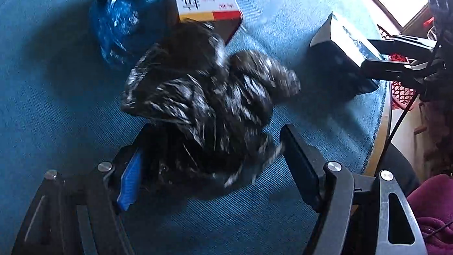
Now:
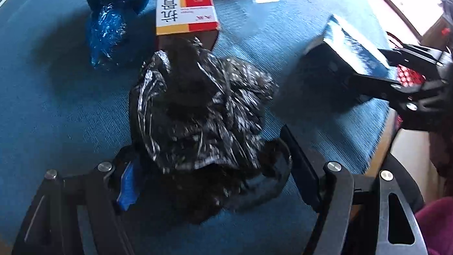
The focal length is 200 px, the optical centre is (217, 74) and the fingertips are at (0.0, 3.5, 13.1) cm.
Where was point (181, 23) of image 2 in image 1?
[204, 11]
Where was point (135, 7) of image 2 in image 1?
out of view
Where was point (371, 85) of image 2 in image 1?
[384, 68]
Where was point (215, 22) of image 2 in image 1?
[238, 11]
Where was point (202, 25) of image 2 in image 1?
[226, 13]
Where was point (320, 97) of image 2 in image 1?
[323, 89]
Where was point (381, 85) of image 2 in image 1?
[394, 66]
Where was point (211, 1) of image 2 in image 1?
out of view
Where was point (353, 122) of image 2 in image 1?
[356, 107]
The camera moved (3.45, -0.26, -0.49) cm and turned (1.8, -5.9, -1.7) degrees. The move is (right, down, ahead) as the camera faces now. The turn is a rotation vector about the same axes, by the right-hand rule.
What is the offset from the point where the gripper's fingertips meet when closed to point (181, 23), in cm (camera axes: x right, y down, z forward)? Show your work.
Same point in image 1: (204, 11)
Lens distortion: small
Without the rotation = (204, 11) rotated by (-1.8, 5.9, 1.7) degrees = (226, 18)
Parallax in x = 226 − 181 = 45 px
Pixels from centre = 226 − 217 = 9 px
Depth = (focal length × move right − pixels from centre × move ahead) ÷ parallax = (200 × 3.45 − 9 × (-0.49)) ÷ 45 = (690 − (-4.41)) ÷ 45 = 694.41 ÷ 45 = 15.4 cm
Right of the camera ≈ -2.9 cm
Down from the camera ≈ -4.1 cm
From the fingertips = (right, down, depth) − fingertips = (-2.9, -4.1, 15.4) − (0.0, 3.5, 13.1) = (-2.9, -7.6, 2.3) cm
Would closing now pinch that exact spot? no
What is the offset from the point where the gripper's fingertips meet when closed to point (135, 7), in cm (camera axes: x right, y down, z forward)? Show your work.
Same point in image 1: out of view, so can't triangulate
Estimated depth ≈ 18.0 cm
Right of the camera ≈ -8.1 cm
Down from the camera ≈ -6.7 cm
From the fingertips = (right, down, depth) − fingertips = (-8.1, -6.7, 18.0) − (0.0, 3.5, 13.1) = (-8.1, -10.2, 4.9) cm
Would closing now pinch that exact spot? no
